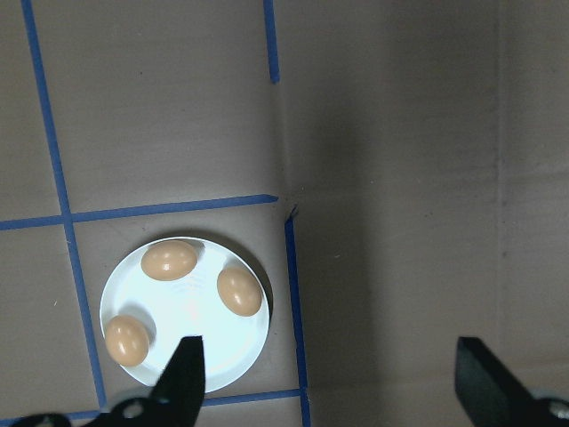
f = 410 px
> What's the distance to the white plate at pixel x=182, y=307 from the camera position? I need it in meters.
0.458 meters
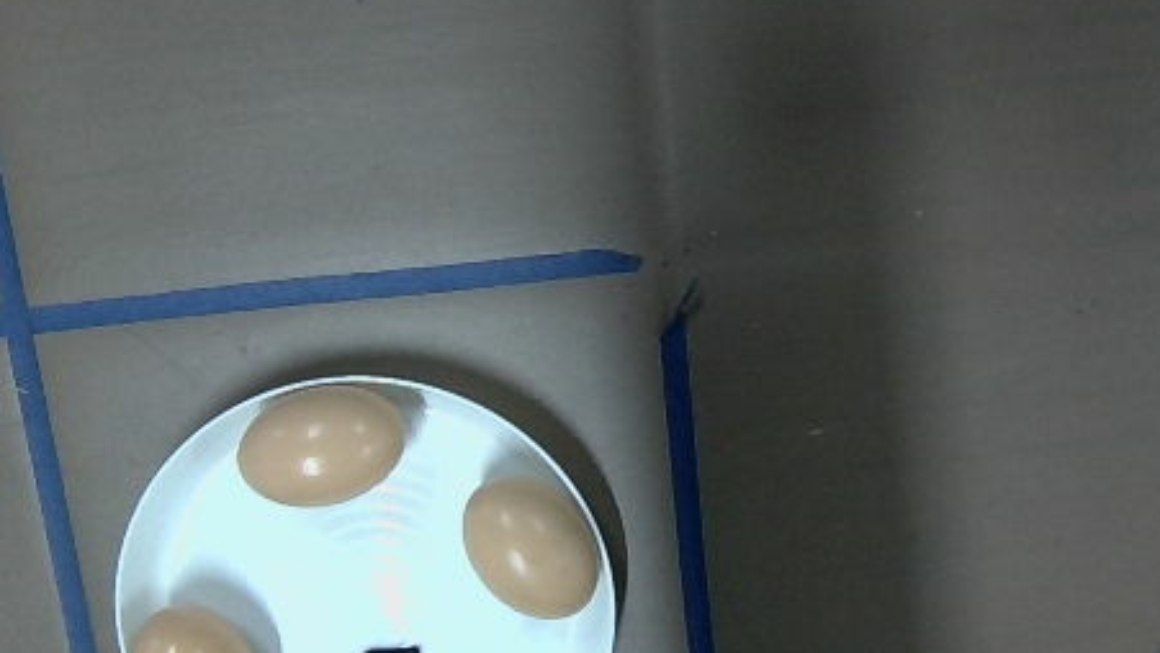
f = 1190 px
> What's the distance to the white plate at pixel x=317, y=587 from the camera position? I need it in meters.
0.449 meters
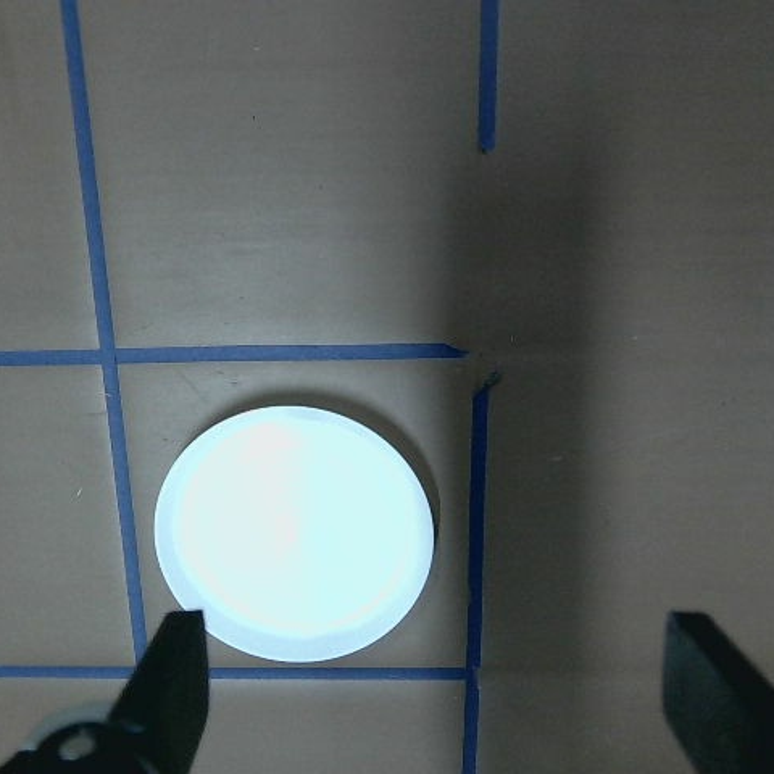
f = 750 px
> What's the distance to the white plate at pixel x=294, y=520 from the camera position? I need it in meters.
0.496 meters
